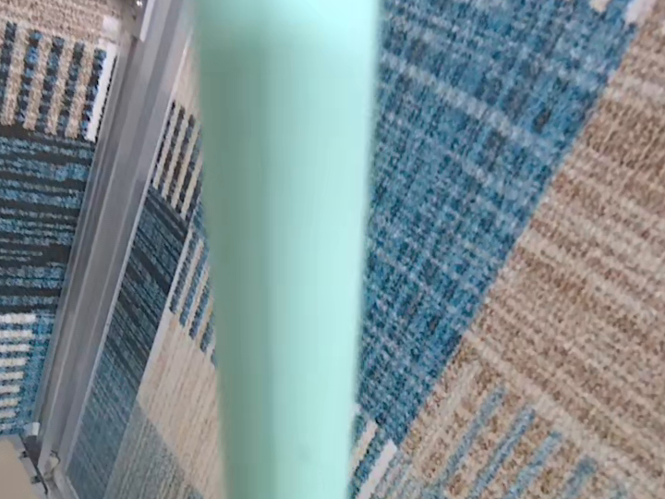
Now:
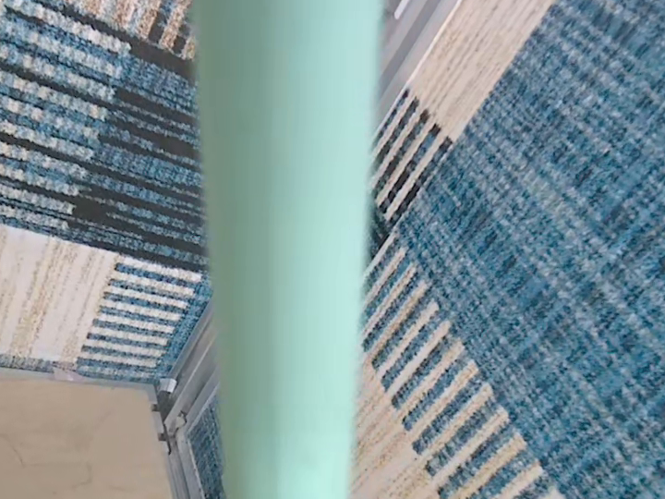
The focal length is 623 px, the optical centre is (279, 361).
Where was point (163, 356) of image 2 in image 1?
[20, 402]
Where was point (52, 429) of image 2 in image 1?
out of view
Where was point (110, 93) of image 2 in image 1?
out of view
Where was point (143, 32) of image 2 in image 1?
out of view
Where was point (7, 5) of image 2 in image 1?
out of view
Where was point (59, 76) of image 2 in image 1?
out of view
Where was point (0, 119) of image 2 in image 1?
out of view
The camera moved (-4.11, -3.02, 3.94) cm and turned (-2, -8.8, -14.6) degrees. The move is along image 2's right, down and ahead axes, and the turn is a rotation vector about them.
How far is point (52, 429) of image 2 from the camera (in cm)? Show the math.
In image 1: out of view, so can't triangulate
Depth by eye ~ 46.3 cm
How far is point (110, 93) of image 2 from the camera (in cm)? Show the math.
In image 1: out of view, so can't triangulate
Depth by eye ~ 38.0 cm
